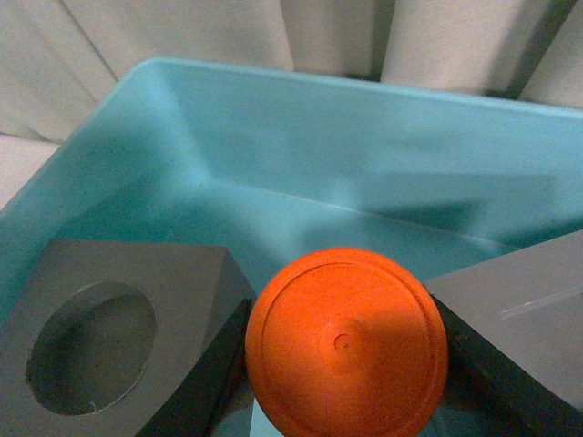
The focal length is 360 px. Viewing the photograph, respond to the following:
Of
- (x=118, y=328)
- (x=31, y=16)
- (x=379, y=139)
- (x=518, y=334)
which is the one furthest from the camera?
(x=31, y=16)

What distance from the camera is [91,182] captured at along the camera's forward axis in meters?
0.19

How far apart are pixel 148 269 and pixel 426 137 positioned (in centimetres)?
14.3

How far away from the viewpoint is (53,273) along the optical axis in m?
0.16

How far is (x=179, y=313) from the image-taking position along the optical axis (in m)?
0.14

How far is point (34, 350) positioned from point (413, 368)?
143 mm

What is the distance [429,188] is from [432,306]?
14.2cm

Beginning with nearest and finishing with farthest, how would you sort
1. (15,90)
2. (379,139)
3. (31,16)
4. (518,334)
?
(518,334), (379,139), (31,16), (15,90)

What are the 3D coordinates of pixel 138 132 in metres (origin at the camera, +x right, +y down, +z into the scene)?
(-0.089, -0.053, 0.210)

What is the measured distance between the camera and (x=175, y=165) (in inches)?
9.69

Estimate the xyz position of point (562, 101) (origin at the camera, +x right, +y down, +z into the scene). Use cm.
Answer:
(11.7, -5.3, 15.5)

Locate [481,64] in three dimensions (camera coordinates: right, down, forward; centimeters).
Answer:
(8.3, -6.9, 15.7)

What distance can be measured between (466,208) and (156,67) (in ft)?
0.64

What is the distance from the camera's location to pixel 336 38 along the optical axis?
18.0 centimetres

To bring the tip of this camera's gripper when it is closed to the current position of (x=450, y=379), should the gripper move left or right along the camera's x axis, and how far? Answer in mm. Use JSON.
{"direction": "right", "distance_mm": 27}

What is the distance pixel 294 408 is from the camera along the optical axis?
0.247ft

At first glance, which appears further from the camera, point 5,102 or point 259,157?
point 5,102

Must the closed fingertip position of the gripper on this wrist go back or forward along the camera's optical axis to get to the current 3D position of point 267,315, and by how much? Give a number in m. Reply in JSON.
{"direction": "back", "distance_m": 0.020}

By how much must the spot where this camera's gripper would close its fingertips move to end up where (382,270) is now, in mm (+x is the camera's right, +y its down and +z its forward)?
(13, -11, -16)

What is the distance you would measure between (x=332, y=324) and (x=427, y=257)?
0.536 feet

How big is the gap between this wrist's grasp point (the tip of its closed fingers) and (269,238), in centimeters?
15.4

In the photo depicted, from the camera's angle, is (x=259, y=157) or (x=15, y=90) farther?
(x=15, y=90)

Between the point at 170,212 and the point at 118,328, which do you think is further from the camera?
the point at 170,212

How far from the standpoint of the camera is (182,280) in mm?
145

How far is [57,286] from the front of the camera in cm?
15.3

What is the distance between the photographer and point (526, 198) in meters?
0.19

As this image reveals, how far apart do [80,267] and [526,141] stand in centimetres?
20.4
